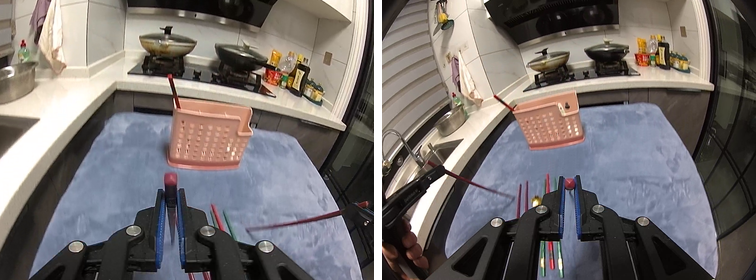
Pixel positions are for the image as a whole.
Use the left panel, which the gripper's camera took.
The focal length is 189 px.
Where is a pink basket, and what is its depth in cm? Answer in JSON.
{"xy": [210, 139], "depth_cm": 39.7}
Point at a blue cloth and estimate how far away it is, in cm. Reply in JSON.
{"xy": [124, 161], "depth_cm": 43.8}
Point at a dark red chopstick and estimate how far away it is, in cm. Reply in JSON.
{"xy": [171, 189], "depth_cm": 11.8}
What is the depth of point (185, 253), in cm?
6.4
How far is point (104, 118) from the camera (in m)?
0.704
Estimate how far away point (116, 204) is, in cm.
33.9
